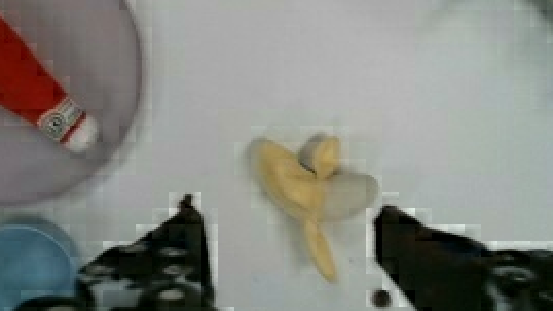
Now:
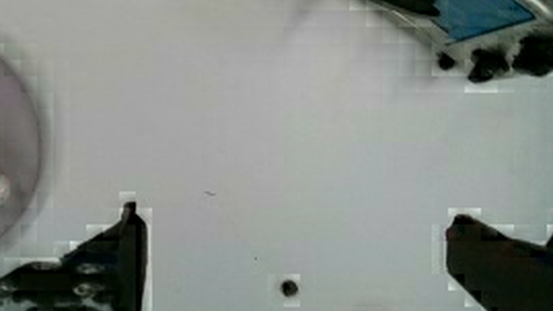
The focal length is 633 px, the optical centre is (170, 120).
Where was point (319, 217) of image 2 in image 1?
hidden
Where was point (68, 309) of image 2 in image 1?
on the gripper
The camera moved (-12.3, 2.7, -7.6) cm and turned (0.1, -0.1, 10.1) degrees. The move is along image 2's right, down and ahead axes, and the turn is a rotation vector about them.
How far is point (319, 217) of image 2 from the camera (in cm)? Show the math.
Same point in image 1: hidden, so can't triangulate
Depth ≈ 58.7 cm
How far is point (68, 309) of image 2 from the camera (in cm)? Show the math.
Same point in image 1: it moves with the camera, so can't triangulate
Depth ≈ 10.4 cm
